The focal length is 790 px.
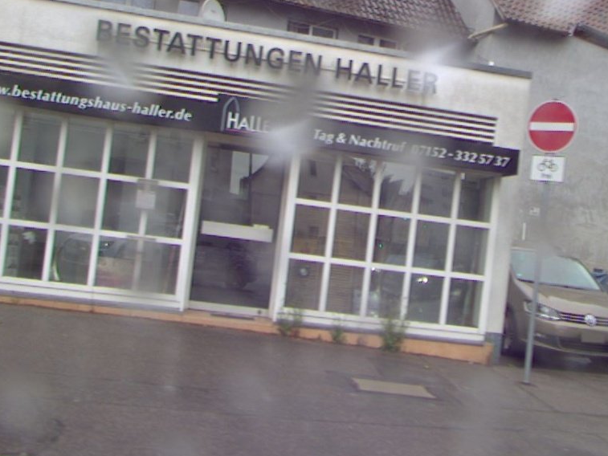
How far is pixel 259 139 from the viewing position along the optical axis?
32.1 feet

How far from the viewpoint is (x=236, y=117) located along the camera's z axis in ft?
31.0

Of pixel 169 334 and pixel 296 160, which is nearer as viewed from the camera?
pixel 169 334

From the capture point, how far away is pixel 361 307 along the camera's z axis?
1018 centimetres

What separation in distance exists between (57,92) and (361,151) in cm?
368

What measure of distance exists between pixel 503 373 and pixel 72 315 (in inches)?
205

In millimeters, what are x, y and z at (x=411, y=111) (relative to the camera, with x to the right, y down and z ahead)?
(1455, -1513, 10570)

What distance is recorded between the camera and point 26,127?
1027cm

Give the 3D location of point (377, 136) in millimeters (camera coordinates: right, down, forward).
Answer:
(932, -1111, 9887)

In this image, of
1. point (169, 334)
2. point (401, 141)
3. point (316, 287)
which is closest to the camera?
point (169, 334)

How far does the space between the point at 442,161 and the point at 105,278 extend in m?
4.47

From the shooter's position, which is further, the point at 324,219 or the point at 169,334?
the point at 324,219

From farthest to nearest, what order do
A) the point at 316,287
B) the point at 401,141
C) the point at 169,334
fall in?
the point at 316,287 → the point at 401,141 → the point at 169,334

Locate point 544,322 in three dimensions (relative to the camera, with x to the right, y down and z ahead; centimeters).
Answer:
(340, 128, 1105)

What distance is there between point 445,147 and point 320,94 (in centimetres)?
185

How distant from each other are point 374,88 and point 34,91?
167 inches

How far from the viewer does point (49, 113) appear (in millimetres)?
9641

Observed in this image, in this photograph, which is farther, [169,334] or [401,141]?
[401,141]

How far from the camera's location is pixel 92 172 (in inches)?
409

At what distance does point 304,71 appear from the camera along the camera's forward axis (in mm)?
10367

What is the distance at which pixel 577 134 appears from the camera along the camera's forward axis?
899 cm

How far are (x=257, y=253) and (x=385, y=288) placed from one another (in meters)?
4.43

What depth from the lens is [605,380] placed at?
10575mm
